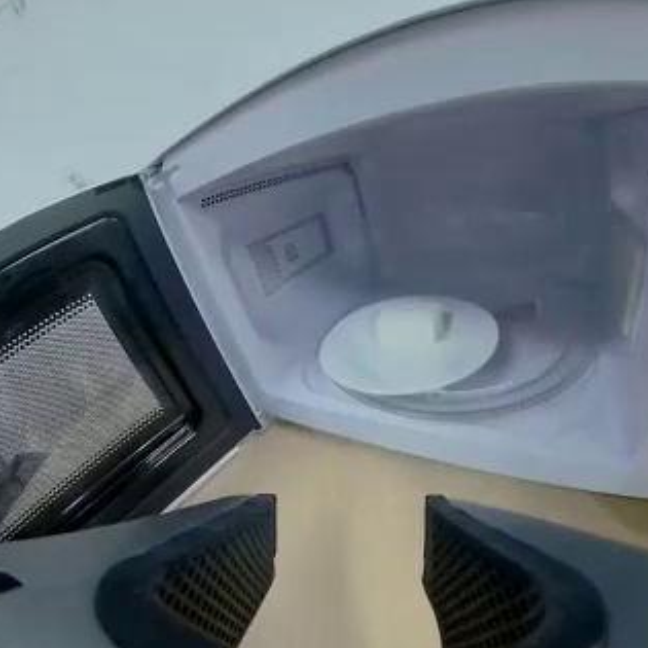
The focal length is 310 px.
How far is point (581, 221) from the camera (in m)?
0.28
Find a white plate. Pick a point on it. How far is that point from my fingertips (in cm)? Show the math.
Where the fingertips would meet: at (329, 490), depth ≈ 10.7 cm
White plate: at (412, 340), depth ≈ 25.6 cm
Forward = object depth − fingertip depth = 25.6 − 10.7 = 14.9 cm
Right of the fingertips ≈ 6.0 cm
Down from the fingertips ≈ -5.6 cm
Straight-line distance = √(forward² + right² + down²) = √(14.9² + 6.0² + (-5.6)²) = 17.0 cm
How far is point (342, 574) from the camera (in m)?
0.17
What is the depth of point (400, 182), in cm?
36.3
